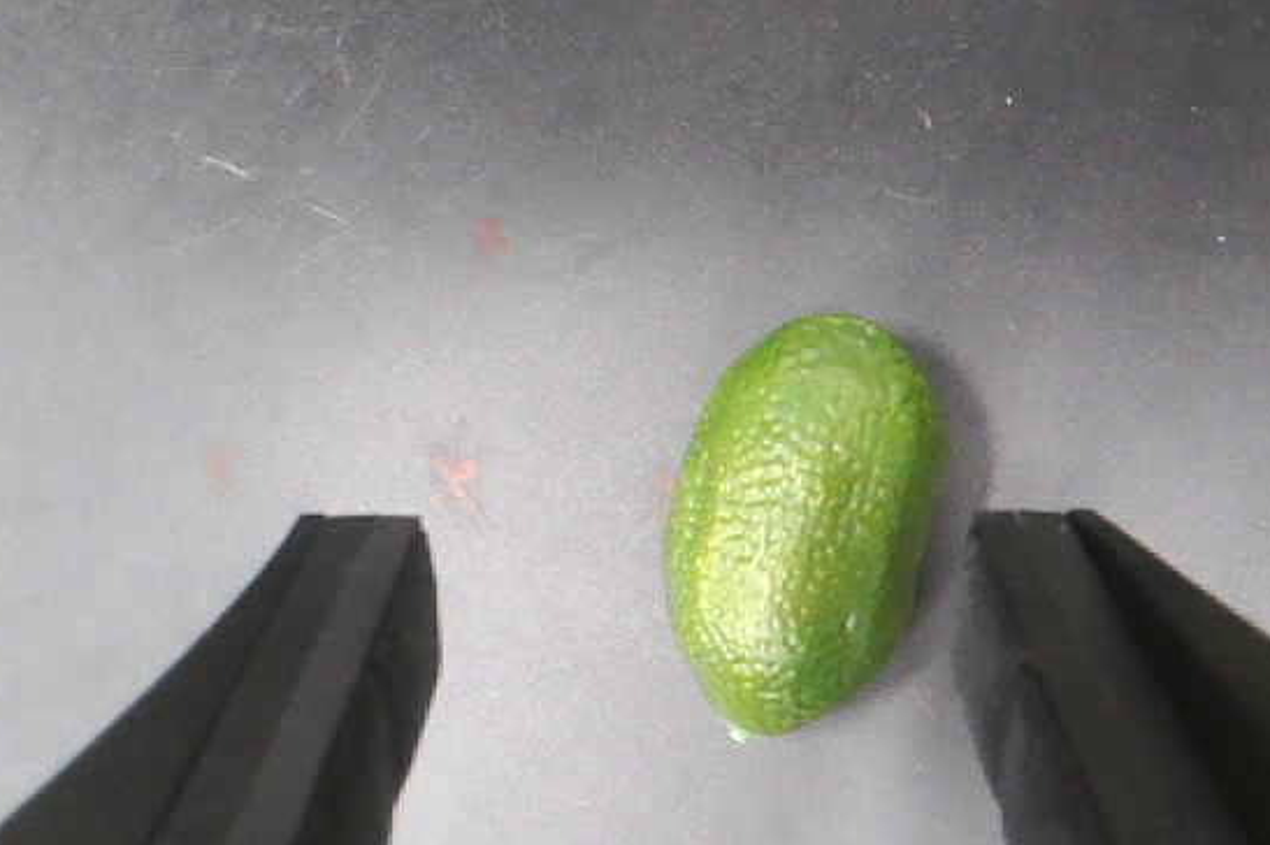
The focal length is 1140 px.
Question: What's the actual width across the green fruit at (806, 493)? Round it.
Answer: 5cm.

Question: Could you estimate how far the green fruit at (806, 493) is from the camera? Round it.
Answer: 21cm.

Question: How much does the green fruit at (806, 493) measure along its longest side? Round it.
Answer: 8cm.

